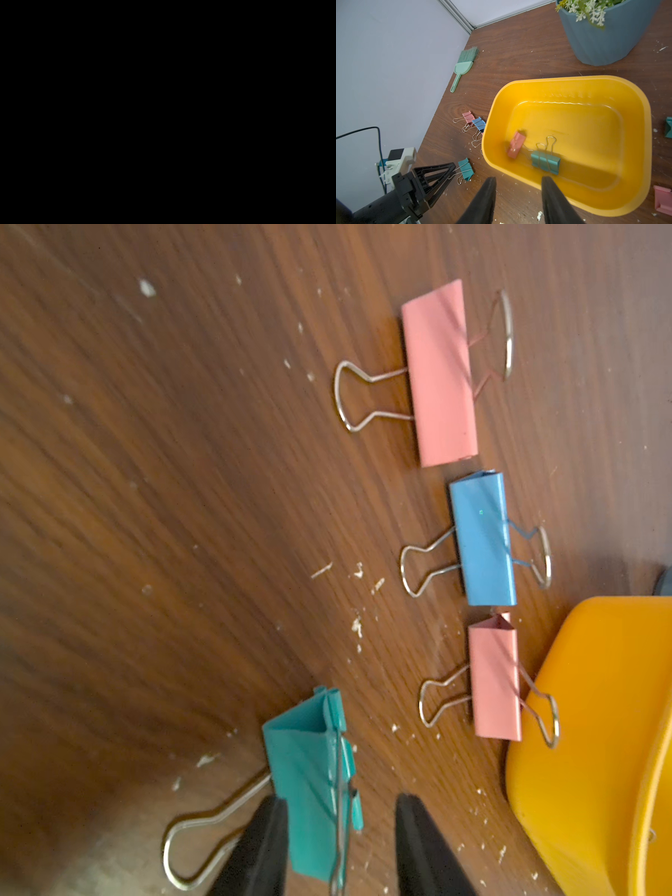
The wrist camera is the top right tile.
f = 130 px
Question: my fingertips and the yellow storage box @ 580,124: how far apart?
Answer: 18.9 centimeters

